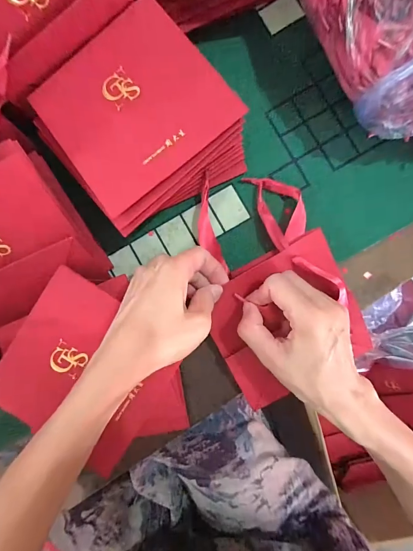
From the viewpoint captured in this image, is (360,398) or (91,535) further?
(91,535)

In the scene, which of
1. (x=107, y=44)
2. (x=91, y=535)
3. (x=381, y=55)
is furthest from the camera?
(x=91, y=535)

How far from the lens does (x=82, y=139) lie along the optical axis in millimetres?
259

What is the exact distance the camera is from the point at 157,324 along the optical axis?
215mm

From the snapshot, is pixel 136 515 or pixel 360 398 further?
pixel 136 515

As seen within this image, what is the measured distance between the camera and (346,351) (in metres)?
0.255

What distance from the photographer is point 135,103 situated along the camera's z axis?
26.1cm

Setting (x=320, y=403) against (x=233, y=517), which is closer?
(x=320, y=403)

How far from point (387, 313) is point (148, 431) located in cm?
48.9

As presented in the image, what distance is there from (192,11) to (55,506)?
42.0cm

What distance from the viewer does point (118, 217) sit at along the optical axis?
25.7cm

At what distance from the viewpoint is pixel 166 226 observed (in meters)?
0.325

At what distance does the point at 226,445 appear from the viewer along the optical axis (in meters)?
0.361

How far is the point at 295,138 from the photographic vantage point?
1.035 ft

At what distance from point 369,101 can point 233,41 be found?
6.28 inches

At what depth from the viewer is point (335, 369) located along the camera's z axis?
0.247m

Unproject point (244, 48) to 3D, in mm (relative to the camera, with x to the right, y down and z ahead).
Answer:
(39, -235, 320)

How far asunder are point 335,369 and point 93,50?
34.0 cm

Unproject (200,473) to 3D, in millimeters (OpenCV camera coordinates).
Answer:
(-7, 226, 352)

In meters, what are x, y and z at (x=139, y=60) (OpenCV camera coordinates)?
(-0.058, -0.184, 0.263)

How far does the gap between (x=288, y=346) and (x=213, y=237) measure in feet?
0.422

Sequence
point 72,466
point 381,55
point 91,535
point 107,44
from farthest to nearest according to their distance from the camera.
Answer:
point 91,535 > point 107,44 > point 381,55 > point 72,466

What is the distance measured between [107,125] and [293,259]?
20.3 cm
